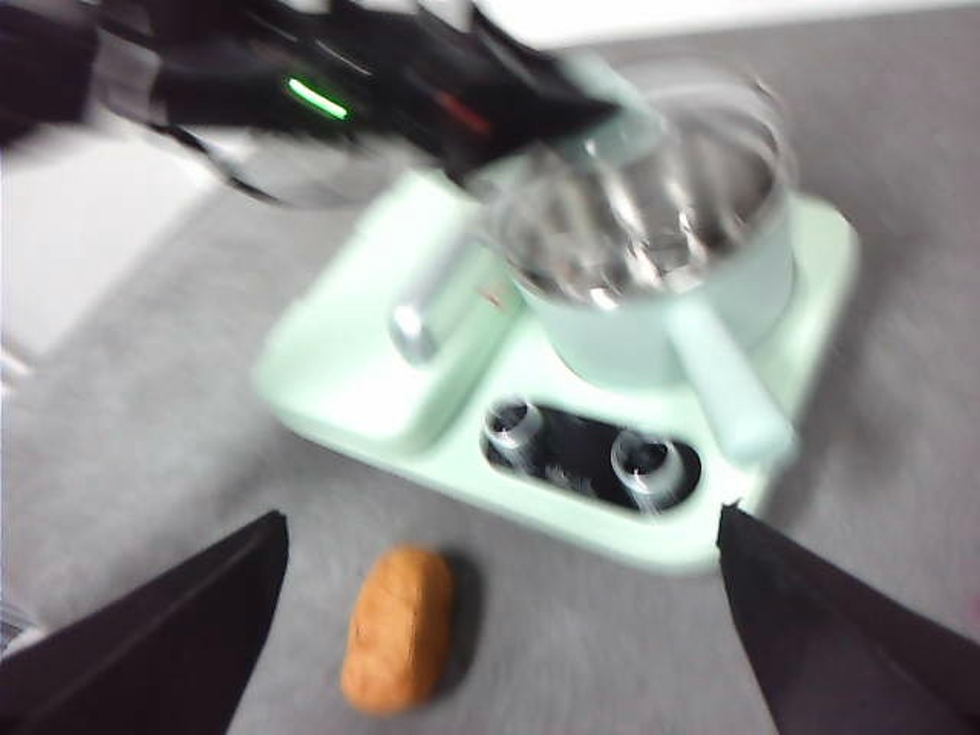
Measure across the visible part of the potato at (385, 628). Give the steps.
True span ≈ 5.8 cm
Edge pixels: (351, 623), (449, 639)
Span in pixels = √((449 − 351)² + (639 − 623)²) = 99 px
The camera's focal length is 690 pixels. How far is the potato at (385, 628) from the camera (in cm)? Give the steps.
Distance = focal length × true span ÷ span in pixels = 690 × 5.8 ÷ 99 = 40.4 cm
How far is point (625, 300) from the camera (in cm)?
33.1
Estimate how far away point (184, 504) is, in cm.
57.0
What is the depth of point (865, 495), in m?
0.369
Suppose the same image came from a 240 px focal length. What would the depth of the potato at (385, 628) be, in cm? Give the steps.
Distance = focal length × true span ÷ span in pixels = 240 × 5.8 ÷ 99 = 14.1 cm
